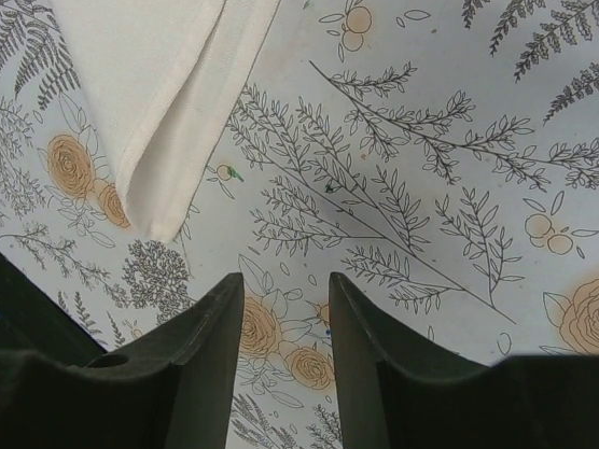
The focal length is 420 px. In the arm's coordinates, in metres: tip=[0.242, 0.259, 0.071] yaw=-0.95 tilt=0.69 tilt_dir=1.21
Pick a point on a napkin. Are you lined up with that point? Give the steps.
Napkin: pixel (165, 39)
Going straight down, the gripper lands at: (337, 234)
Offset right in the image ≈ -0.088 m
Offset up in the image ≈ 0.088 m
Image right, in the arm's axes = (cos(yaw), sin(yaw)) = (cos(-0.95), sin(-0.95)) = (0.582, -0.813)
Image up, in the arm's axes = (-sin(yaw), cos(yaw)) = (0.813, 0.582)
Move = offset right × image right + offset up × image up = -0.088 × (0.582, -0.813) + 0.088 × (0.813, 0.582) = (0.020, 0.123) m
Target = tip + move = (0.242, 0.259) + (0.020, 0.123) = (0.262, 0.382) m
Length of the move = √(0.020² + 0.123²) = 0.125 m
Lined up (within 0.02 m)? 0.125 ≥ 0.02, so no
